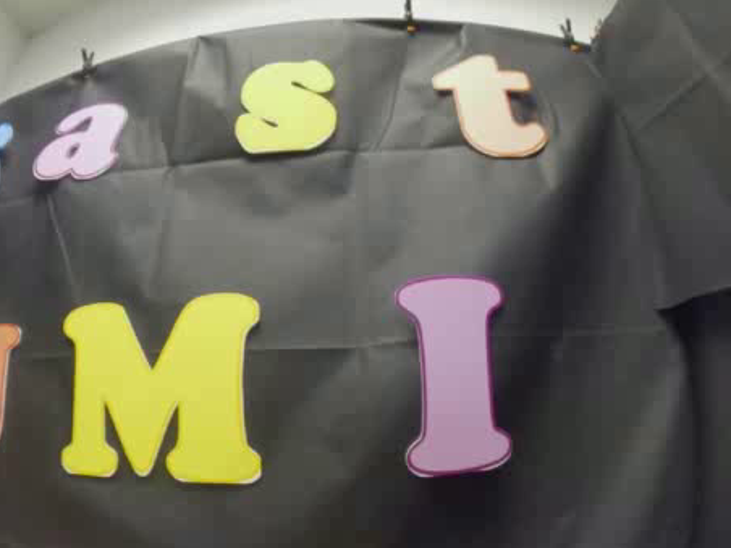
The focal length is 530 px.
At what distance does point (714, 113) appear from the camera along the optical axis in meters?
0.810

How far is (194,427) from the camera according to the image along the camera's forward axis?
2.556 ft

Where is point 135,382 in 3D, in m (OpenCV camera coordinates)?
(-0.382, 0.189, 0.810)

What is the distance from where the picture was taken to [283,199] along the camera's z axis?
3.112 feet

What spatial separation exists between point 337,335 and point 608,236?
0.550 meters

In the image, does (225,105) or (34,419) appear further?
(225,105)

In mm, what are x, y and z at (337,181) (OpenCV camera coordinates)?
(-47, -194, 962)

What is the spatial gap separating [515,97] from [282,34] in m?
0.536

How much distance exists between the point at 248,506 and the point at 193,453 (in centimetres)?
13.2

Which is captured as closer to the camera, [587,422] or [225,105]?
[587,422]

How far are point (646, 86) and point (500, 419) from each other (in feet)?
2.870

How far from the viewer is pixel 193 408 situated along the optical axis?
79.2cm

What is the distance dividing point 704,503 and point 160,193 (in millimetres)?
1202

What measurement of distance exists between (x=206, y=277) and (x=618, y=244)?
0.747 meters

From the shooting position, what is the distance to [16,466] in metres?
0.786

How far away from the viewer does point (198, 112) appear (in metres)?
1.034

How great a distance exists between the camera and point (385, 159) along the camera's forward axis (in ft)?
3.217

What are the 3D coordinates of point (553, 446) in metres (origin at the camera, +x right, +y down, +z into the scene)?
(0.309, 0.295, 0.773)

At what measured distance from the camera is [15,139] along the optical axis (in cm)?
113.4

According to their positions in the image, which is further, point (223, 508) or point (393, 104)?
point (393, 104)

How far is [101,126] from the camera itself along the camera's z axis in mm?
1081
